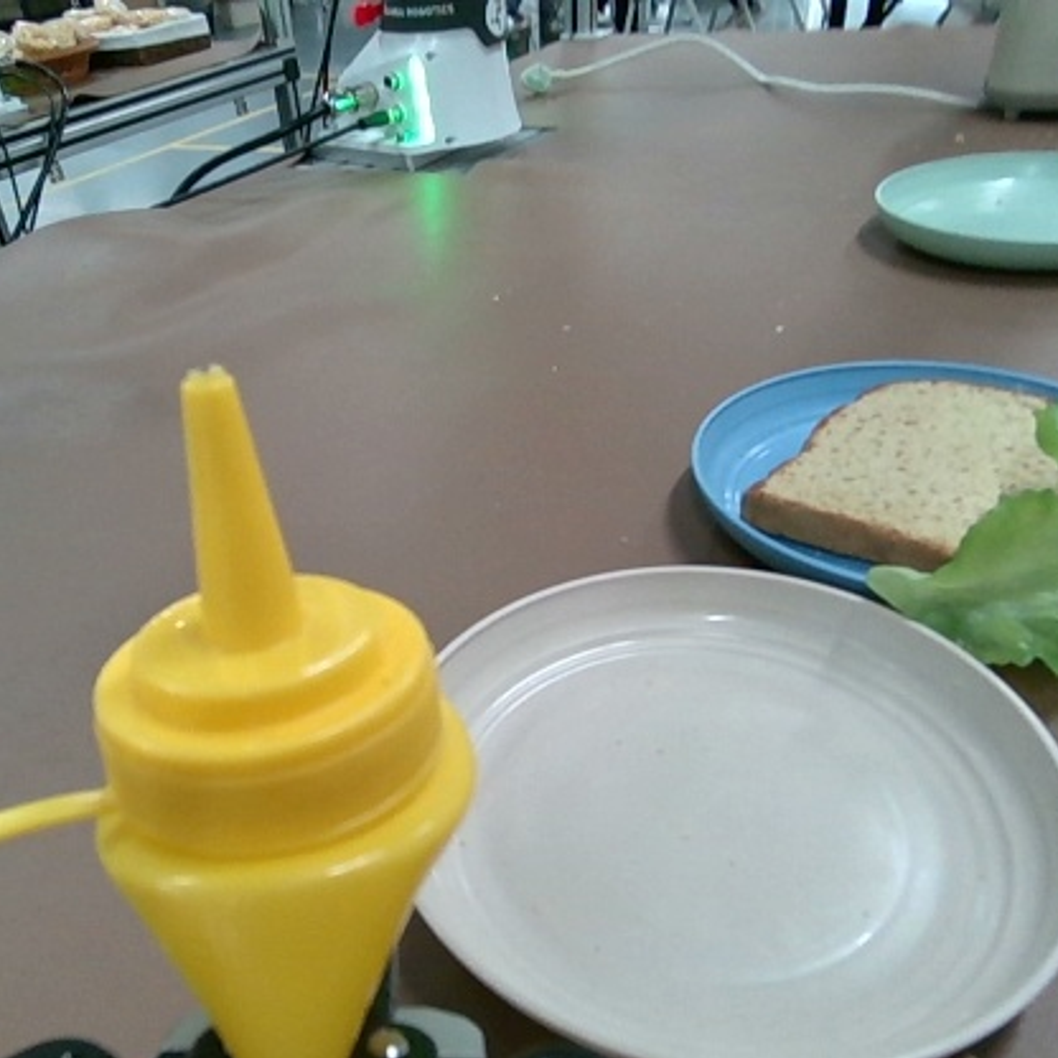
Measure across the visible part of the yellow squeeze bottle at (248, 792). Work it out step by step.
True size ≈ 3.7 cm
Opposite edges: (101, 751), (439, 847)
Size in the image = √((439 - 101)² + (847 - 751)²) = 351 px
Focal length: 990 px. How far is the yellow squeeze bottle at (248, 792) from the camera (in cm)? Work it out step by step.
Distance = focal length · true size / size in the image = 990 · 3.7 / 351 = 10.4 cm
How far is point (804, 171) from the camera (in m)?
0.845
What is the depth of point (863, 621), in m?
0.341
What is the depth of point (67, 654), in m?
0.413
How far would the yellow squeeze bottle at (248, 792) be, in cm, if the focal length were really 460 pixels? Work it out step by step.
Distance = focal length · true size / size in the image = 460 · 3.7 / 351 = 4.8 cm
